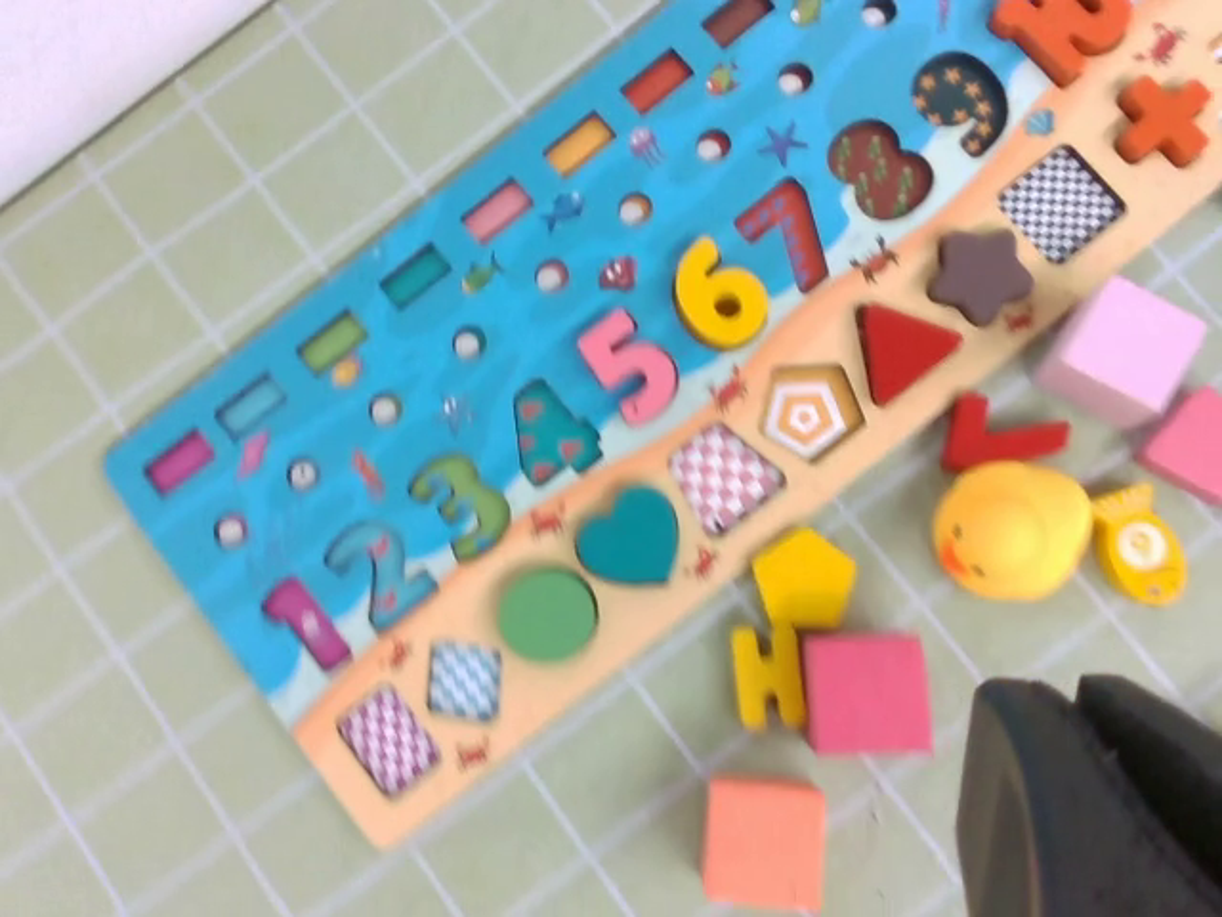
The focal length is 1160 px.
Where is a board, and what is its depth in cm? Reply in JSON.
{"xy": [422, 383], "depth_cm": 44.0}
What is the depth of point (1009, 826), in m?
0.099
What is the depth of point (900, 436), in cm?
42.5
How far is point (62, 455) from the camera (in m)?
0.452
